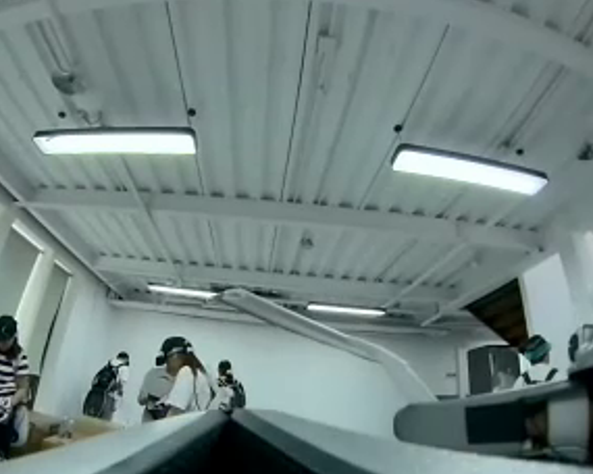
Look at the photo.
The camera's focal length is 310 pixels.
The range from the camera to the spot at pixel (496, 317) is four hundred forty-one centimetres.
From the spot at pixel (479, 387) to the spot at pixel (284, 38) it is four hundred fifty centimetres.
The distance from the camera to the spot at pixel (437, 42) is one hundred fifty-three centimetres.
